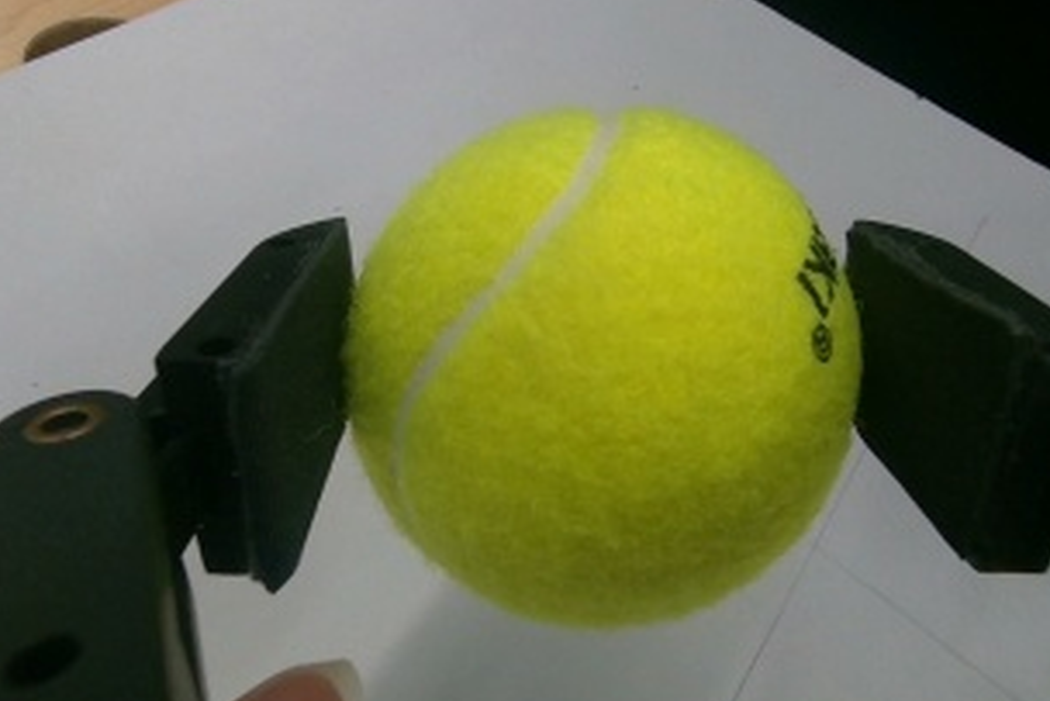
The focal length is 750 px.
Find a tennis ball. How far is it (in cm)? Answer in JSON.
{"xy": [602, 367], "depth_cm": 8.3}
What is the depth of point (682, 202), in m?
0.088
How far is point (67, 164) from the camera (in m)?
0.237
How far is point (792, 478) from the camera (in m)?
0.090
